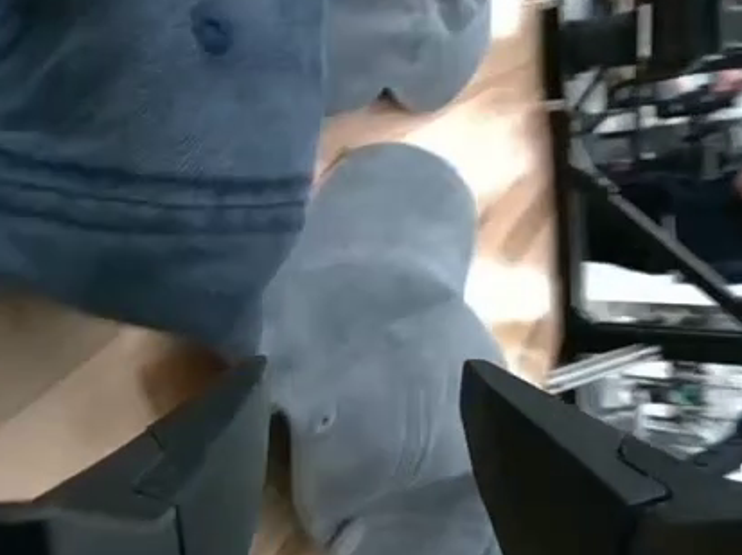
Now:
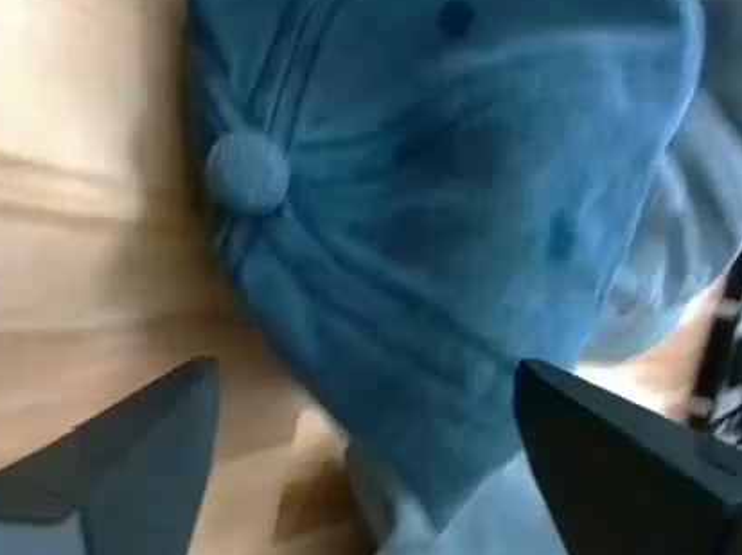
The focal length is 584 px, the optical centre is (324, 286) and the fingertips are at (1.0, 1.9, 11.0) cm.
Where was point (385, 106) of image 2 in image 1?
out of view
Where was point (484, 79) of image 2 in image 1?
out of view
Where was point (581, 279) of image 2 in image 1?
[269, 61]
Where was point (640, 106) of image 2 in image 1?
out of view
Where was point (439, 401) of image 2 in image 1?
[165, 251]
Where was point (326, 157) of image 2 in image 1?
out of view
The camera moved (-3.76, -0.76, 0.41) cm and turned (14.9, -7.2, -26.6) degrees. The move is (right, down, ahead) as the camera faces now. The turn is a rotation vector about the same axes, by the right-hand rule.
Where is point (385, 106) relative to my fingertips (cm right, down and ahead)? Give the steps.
In image 1: out of view, so can't triangulate
Depth ≈ 12.9 cm
Right of the camera = (x - centre x) × depth / focal length = (385 - 324) × 12.9 / 584 = 1.3 cm
Down from the camera = (y - centre y) × depth / focal length = (106 - 286) × 12.9 / 584 = -4.0 cm
Offset = (right, down, depth) - fingertips = (1.3, -4.0, 12.9) - (1.0, 1.9, 11.0) = (0.3, -5.9, 1.9) cm
Would closing now pinch that exact spot? no
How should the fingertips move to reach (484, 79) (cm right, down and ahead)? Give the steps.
In image 1: out of view, so can't triangulate
Depth ≈ 13.1 cm
Right of the camera = (x - centre x) × depth / focal length = (484 - 324) × 13.1 / 584 = 3.6 cm
Down from the camera = (y - centre y) × depth / focal length = (79 - 286) × 13.1 / 584 = -4.6 cm
Offset = (right, down, depth) - fingertips = (3.6, -4.6, 13.1) - (1.0, 1.9, 11.0) = (2.6, -6.5, 2.1) cm
Would closing now pinch that exact spot? no
